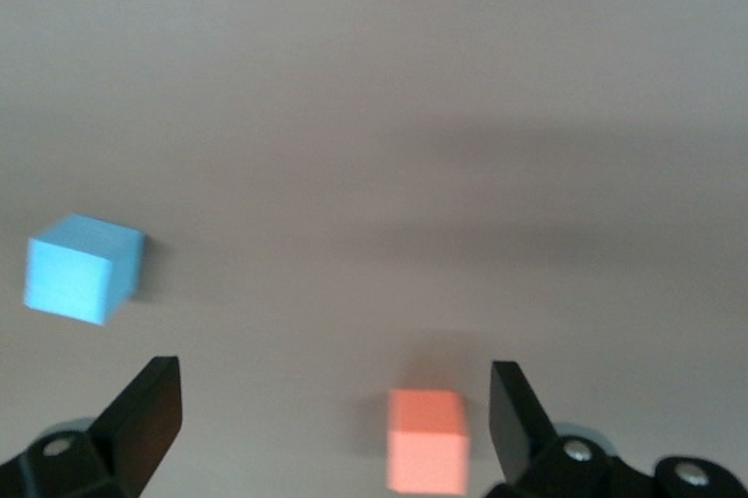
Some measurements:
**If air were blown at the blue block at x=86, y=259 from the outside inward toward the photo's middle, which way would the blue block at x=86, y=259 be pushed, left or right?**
right

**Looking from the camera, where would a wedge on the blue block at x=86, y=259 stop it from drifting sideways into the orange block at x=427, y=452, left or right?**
right

